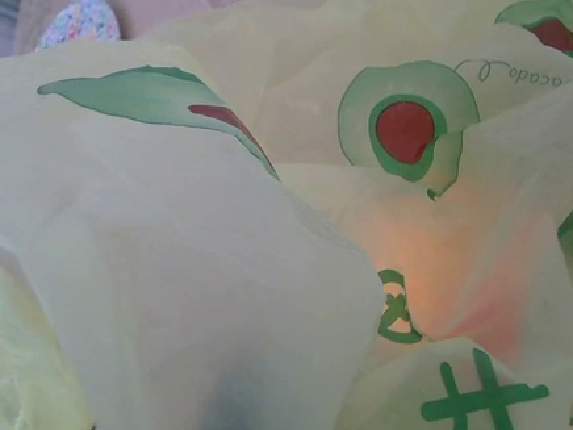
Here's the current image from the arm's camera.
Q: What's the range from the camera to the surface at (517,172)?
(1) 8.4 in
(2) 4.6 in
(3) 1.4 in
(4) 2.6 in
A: (1)
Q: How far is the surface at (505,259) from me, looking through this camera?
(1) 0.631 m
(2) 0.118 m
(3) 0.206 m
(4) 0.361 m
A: (3)
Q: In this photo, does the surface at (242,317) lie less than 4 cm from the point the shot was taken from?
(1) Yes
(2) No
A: (2)
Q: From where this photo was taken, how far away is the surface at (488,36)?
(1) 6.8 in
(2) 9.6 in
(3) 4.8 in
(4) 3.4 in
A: (2)
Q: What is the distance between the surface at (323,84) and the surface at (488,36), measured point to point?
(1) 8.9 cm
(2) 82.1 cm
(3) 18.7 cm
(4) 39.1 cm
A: (1)
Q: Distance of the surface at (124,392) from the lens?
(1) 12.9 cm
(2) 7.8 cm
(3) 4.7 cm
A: (2)
